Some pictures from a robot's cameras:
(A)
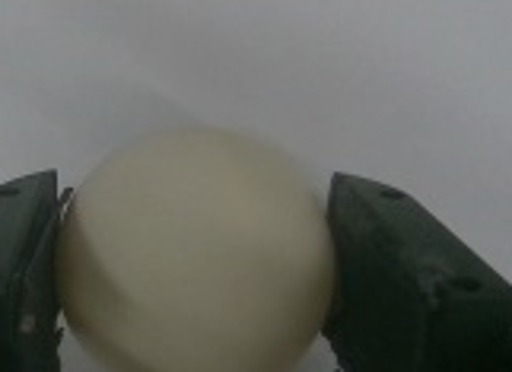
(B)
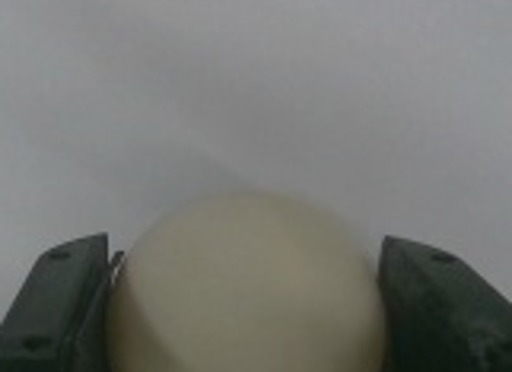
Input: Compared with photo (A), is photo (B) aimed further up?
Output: yes
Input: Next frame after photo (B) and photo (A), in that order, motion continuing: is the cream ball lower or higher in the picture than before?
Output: higher
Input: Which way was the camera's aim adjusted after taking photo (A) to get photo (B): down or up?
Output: up
